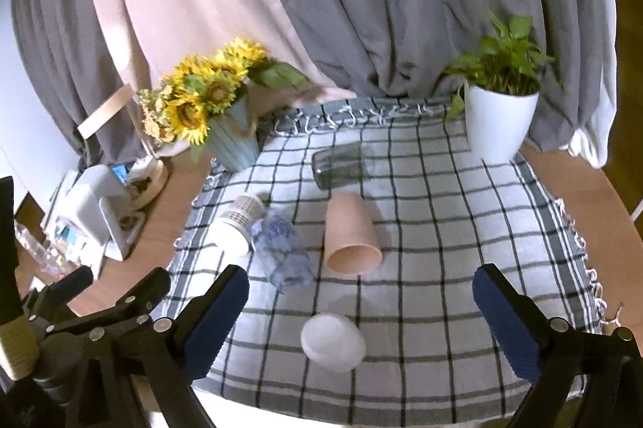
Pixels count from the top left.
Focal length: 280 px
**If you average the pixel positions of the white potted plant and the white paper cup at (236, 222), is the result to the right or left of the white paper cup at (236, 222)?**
Right.

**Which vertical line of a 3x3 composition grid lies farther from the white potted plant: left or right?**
Left.

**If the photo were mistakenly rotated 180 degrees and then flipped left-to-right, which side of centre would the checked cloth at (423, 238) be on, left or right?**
Right.

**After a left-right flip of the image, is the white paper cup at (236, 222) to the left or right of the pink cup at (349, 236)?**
Right.

